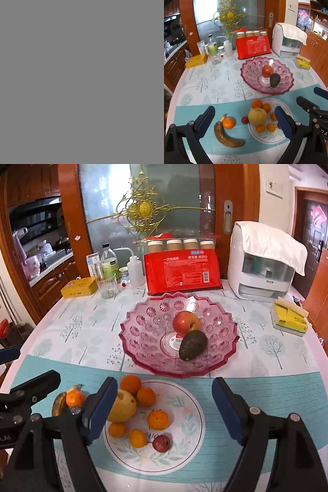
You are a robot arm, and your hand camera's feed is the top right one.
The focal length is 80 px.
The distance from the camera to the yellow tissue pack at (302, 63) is 47.5 cm.
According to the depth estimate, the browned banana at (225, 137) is 20.9 cm from the camera.
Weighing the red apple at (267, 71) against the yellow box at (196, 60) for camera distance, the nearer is the red apple.
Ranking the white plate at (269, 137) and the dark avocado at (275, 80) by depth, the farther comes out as the dark avocado.
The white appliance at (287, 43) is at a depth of 49.2 cm.
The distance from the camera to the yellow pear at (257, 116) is 22.6 cm.
